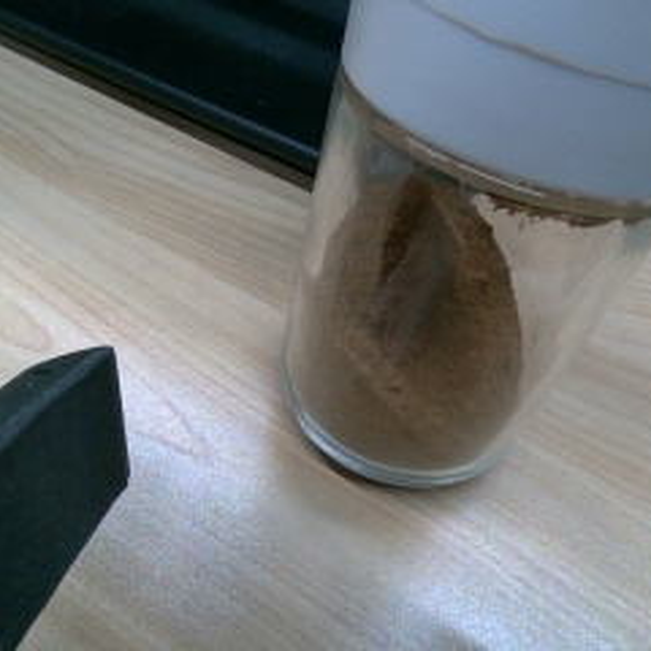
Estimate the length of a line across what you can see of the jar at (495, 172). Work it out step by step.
True span ≈ 5.5 cm
Opposite edges: (341, 63), (633, 270)
Span in the image = √((633 − 341)² + (270 − 63)²) = 358 px
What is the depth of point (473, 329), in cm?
9.6
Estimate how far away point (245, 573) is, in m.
0.115
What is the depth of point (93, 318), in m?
0.151
